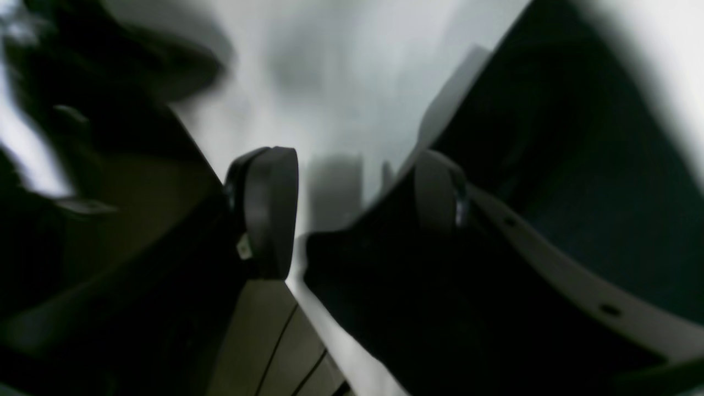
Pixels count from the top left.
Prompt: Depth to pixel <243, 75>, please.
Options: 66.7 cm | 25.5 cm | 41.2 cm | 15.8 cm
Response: 25.5 cm

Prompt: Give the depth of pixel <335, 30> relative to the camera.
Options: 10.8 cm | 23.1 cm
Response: 23.1 cm

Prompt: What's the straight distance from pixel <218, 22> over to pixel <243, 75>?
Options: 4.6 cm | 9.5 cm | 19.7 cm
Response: 4.6 cm

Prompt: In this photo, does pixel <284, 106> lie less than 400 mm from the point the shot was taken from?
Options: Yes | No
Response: Yes

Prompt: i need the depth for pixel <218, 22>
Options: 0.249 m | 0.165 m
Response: 0.249 m

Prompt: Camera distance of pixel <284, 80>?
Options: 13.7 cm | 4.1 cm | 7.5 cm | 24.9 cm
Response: 24.9 cm

